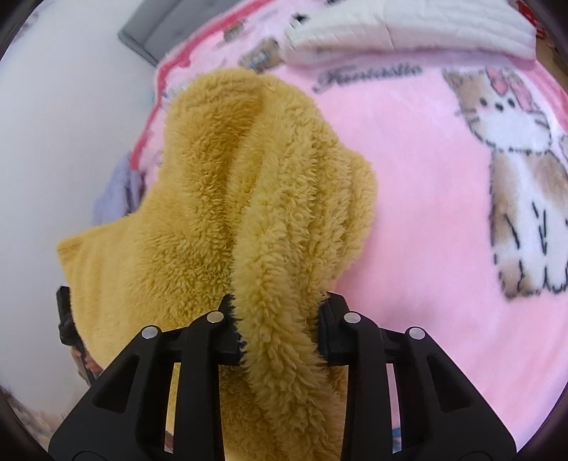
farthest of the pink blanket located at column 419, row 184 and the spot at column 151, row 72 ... The spot at column 151, row 72.
